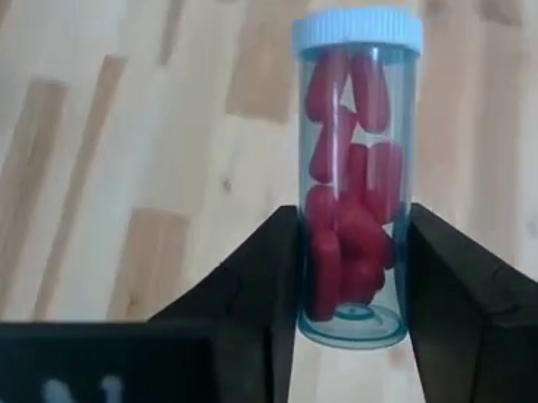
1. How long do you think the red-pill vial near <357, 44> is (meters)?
0.066
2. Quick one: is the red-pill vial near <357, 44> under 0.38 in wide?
no
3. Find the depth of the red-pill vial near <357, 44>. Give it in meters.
0.094
